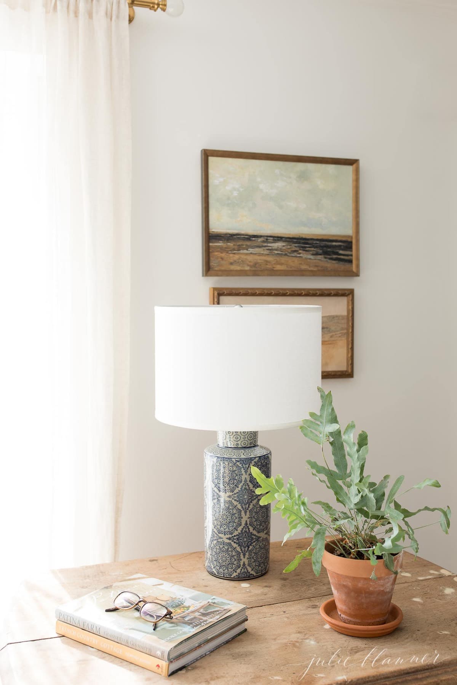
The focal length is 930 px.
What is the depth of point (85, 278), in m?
2.35
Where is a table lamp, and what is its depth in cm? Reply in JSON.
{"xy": [237, 405], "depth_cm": 182.9}
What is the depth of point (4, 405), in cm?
231.8
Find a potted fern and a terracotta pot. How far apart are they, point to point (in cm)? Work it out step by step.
Potted fern: pixel (351, 521), depth ≈ 174.0 cm
Terracotta pot: pixel (360, 588), depth ≈ 171.1 cm
Difference across the image ≈ 11.7 cm
Depth difference = 174.0 - 171.1 = 2.9 cm
Total distance = √(difference across the image² + depth difference²) = √(11.7² + 2.9²) = 12.1 cm
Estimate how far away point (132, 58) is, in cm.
245.0
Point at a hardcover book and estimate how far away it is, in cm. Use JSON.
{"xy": [168, 632], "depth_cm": 165.9}
